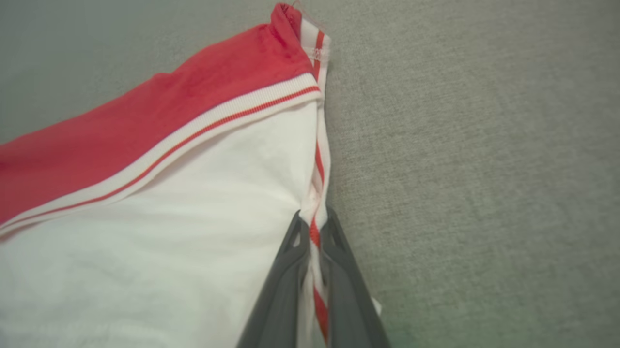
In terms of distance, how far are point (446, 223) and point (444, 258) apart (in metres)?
0.013

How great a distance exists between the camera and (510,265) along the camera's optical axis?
0.080 metres

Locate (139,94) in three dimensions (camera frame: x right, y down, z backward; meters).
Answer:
(-0.117, -0.070, -0.163)

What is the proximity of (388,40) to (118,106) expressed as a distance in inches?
7.15

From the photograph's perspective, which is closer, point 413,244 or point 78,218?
point 413,244

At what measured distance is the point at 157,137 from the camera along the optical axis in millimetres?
152

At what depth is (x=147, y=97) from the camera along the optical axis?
6.38 inches

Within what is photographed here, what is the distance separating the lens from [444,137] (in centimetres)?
10.1

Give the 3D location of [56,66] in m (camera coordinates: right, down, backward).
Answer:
(-0.240, -0.123, -0.215)

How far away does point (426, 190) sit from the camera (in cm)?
9.4

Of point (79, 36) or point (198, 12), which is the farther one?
point (79, 36)

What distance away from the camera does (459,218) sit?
88mm

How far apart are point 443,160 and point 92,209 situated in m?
0.196

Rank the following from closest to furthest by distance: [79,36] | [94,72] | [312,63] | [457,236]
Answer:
[457,236] < [312,63] < [94,72] < [79,36]

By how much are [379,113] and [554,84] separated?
0.078 m

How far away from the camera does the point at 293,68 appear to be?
5.47 inches

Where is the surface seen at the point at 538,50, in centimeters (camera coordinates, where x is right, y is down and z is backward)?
(11.3, -7.1, -11.1)

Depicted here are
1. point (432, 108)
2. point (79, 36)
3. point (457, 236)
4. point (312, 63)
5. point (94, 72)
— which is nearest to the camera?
point (457, 236)

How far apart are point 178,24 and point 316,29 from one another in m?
0.130

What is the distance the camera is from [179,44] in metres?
0.175

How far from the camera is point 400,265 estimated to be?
0.286ft

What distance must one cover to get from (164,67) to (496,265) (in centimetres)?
21.7
